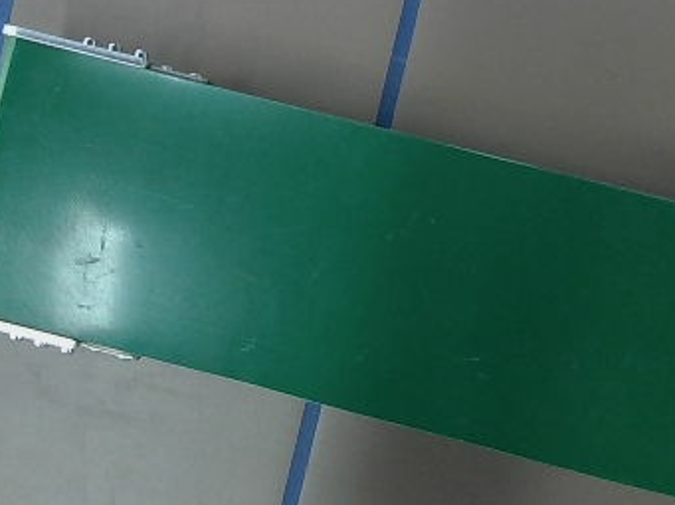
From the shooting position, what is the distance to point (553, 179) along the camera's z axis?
0.483 m

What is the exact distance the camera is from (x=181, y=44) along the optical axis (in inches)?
21.69

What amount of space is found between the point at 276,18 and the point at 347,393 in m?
0.229

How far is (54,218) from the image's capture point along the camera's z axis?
0.483 meters

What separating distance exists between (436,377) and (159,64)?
0.821ft

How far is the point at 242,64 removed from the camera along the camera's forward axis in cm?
55.2

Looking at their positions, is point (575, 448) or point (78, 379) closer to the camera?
point (575, 448)

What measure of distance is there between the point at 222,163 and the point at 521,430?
0.210m

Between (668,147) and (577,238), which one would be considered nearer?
(577,238)

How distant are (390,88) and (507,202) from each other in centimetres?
11.6

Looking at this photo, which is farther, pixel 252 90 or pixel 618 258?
pixel 252 90

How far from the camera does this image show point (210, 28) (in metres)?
0.551

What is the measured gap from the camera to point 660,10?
55.3 cm

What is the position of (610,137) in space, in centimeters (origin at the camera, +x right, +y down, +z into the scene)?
(16.3, -6.9, 55.6)

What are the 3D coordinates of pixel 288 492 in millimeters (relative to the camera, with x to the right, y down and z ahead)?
(-30, 146, 562)

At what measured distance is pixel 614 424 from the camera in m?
0.487

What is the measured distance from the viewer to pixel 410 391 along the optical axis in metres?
0.486

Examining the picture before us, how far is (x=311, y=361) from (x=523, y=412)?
0.372ft

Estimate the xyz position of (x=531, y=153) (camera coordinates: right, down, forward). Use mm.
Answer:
(116, -60, 556)

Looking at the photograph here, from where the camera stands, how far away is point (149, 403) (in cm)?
56.0

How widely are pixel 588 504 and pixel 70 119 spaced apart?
37.7 cm
